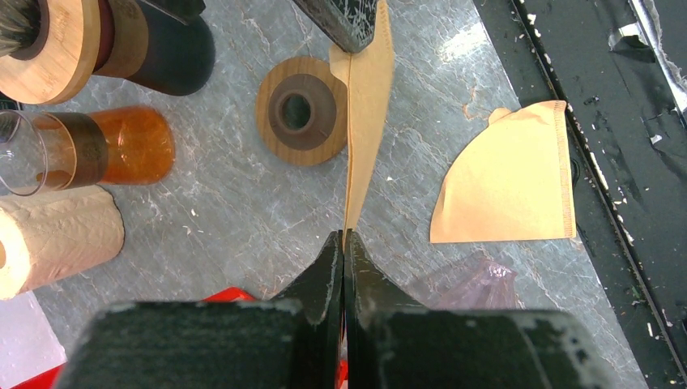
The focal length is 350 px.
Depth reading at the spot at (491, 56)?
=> Around 0.281m
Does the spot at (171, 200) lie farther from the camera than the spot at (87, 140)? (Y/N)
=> Y
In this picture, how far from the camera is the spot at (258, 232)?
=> Around 0.381m
